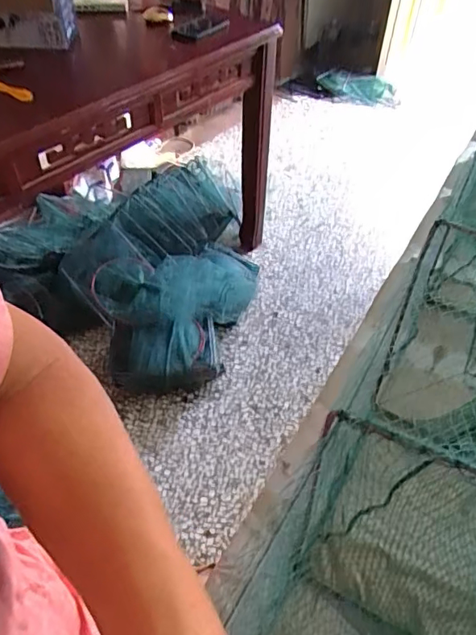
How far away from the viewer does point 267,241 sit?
1894mm

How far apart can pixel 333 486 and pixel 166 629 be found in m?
0.352

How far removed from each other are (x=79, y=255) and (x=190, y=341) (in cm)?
43.3

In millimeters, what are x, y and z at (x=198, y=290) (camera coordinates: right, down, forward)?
(-110, -74, 1451)

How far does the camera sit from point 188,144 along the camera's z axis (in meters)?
2.259

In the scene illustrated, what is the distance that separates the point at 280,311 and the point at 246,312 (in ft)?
0.364

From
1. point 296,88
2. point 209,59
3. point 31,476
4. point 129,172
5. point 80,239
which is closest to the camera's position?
point 31,476

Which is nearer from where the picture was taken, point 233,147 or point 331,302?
point 331,302

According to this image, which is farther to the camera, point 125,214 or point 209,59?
point 125,214

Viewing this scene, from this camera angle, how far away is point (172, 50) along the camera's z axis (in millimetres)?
1294

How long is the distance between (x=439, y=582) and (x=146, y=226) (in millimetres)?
1316

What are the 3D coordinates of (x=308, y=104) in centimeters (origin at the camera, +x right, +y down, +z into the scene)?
(34.5, -104.3, 252.6)

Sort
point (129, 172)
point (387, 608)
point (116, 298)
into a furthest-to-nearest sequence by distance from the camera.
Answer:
point (129, 172), point (116, 298), point (387, 608)

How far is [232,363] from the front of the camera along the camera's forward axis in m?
1.543

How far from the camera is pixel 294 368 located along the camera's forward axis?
1.513 meters

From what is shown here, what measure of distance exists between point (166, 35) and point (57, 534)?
1.360m

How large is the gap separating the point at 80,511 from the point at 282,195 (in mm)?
1940

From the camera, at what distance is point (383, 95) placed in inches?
101.00

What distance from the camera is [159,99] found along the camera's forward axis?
3.893 ft

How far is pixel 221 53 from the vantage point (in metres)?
1.210

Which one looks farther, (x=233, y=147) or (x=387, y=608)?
(x=233, y=147)

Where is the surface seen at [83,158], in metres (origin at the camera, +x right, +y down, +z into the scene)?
(-0.327, -0.338, 1.114)

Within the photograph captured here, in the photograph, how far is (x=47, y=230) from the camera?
1.656 meters
